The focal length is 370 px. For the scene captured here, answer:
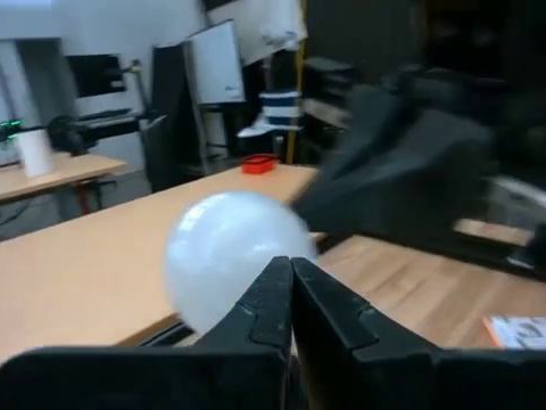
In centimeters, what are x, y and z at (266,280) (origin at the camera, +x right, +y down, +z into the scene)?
(-0.2, 1.7, 8.5)

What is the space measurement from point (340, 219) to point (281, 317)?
0.095 m

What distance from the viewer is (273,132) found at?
2416mm

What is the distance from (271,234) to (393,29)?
129.66 inches

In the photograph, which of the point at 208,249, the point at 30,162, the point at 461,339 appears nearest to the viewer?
the point at 208,249

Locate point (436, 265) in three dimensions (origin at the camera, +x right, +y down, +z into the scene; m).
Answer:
(0.272, 0.102, 0.635)

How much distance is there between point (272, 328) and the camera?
6.3 centimetres

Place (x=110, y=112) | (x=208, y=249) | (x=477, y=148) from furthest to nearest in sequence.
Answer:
(x=110, y=112), (x=477, y=148), (x=208, y=249)

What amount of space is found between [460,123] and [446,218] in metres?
0.042

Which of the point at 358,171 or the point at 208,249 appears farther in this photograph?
the point at 358,171

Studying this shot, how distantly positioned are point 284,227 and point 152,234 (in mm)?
851

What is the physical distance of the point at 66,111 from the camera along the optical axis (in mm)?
3607

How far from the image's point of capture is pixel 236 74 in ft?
11.494

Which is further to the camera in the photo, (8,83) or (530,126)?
(8,83)

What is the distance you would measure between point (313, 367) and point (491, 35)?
155mm

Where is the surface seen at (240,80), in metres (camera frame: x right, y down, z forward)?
(-0.316, -1.188, 3.510)

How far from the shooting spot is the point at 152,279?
69.9cm

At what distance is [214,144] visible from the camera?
379.1 centimetres

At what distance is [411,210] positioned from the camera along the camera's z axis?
0.167 metres

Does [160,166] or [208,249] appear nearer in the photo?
[208,249]

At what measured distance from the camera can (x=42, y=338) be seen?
54.8 cm

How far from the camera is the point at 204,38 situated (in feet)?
11.613

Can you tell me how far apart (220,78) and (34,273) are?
3.142 m
